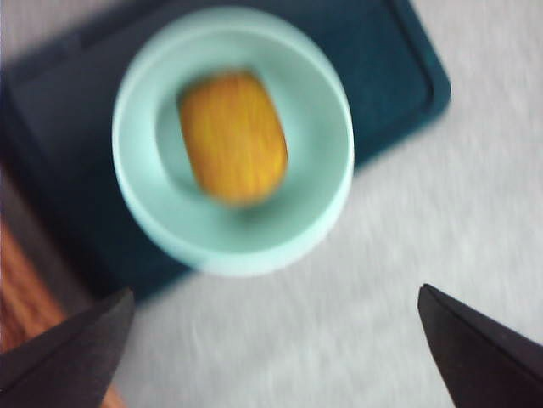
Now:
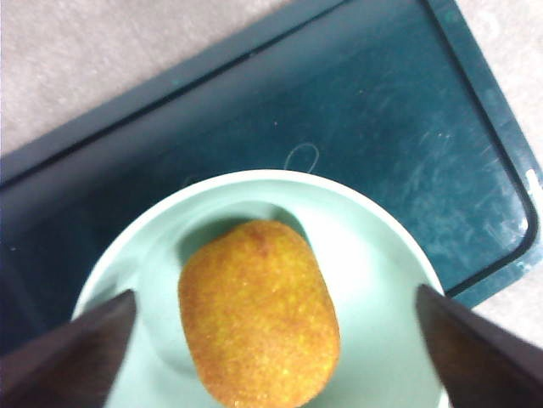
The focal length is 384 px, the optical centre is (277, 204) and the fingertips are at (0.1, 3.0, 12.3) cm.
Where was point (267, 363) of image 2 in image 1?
[238, 159]
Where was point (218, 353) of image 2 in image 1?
[206, 153]
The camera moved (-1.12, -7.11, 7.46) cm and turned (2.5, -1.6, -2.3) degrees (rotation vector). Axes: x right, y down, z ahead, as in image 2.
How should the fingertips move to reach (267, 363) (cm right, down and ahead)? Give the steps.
In image 1: (238, 159)
Lens distortion: small
Without the rotation = (238, 159) rotated by (-2.5, 1.6, 2.3) degrees = (250, 175)
Disparity in y = 175 - 363 = -188 px
Pixels from centre = 175 - 204 = -29 px
Depth = (focal length × move down - pixels from centre × move ahead) / disparity = (384 × (-7.11) - (-29) × 7.46) / (-188) = (-2730.24 - (-216.34)) / (-188) = -2513.9 / (-188) = 13.4 cm
Right of the camera = (x - centre x) × depth / focal length = (267 - 277) × 13.4 / 384 = -0.3 cm
Down from the camera = (y - centre y) × depth / focal length = (363 - 204) × 13.4 / 384 = 5.5 cm
From the fingertips = (right, down, depth) - fingertips = (-0.3, 5.5, 13.4) - (0.1, 3.0, 12.3) = (-0.4, 2.5, 1.1) cm
Between the fingers? no
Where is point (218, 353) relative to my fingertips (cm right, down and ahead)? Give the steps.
In image 1: (206, 153)
Lens distortion: small
Without the rotation = (206, 153) rotated by (-2.5, 1.6, 2.3) degrees = (219, 168)
Disparity in y = 168 - 353 = -185 px
Pixels from centre = 168 - 204 = -36 px
Depth = (focal length × move down - pixels from centre × move ahead) / disparity = (384 × (-7.11) - (-36) × 7.46) / (-185) = (-2730.24 - (-268.56)) / (-185) = -2461.68 / (-185) = 13.3 cm
Right of the camera = (x - centre x) × depth / focal length = (218 - 277) × 13.3 / 384 = -2.0 cm
Down from the camera = (y - centre y) × depth / focal length = (353 - 204) × 13.3 / 384 = 5.2 cm
From the fingertips = (right, down, depth) - fingertips = (-2.0, 5.2, 13.3) - (0.1, 3.0, 12.3) = (-2.1, 2.2, 1.0) cm
Between the fingers? no
